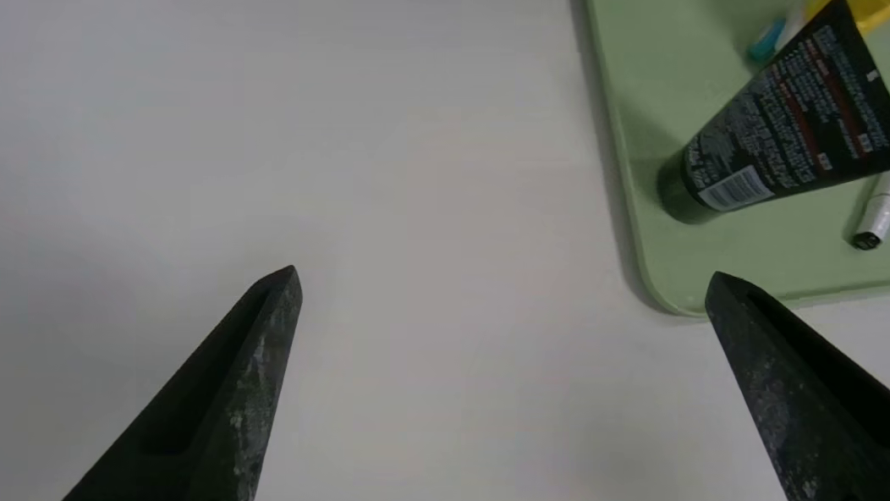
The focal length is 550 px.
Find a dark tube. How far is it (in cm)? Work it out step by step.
Pixel: (809, 132)
Edge pixels: (658, 186), (881, 77)
Span in the image = sqrt((881 - 658)**2 + (186 - 77)**2) = 248 px
Real span ~ 12.2 cm
Depth = focal length * real span / span in the image = 550 * 12.2 / 248 = 27.1 cm
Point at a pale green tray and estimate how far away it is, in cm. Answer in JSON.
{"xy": [669, 41], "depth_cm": 35.8}
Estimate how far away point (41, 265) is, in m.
0.263
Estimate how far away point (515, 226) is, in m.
0.316
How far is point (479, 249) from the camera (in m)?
0.309
